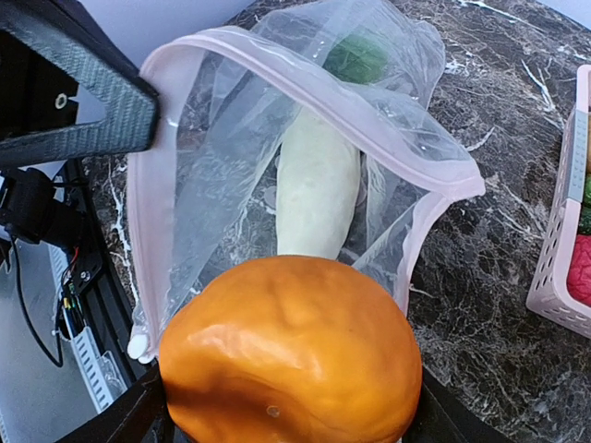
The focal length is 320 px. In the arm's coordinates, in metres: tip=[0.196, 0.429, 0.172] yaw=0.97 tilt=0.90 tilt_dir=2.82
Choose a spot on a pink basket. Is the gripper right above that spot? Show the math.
Pink basket: at (550, 300)
Spot straight below the gripper: (288, 382)
Error right in the image ~ 0.145 m
Error up in the image ~ 0.024 m
Image right, in the arm's axes = (cos(yaw), sin(yaw)) = (cos(0.97), sin(0.97)) = (0.565, 0.825)
Image up, in the arm's axes = (-sin(yaw), cos(yaw)) = (-0.825, 0.565)
Move = error right * image right + error up * image up = 0.145 * (0.565, 0.825) + 0.024 * (-0.825, 0.565) = (0.062, 0.133) m
New position = tip + move = (0.196, 0.429) + (0.062, 0.133) = (0.258, 0.562) m
Length of the move = sqrt(0.062**2 + 0.133**2) = 0.147 m
Lined up (within 0.02 m)? 0.147 >= 0.02, so no
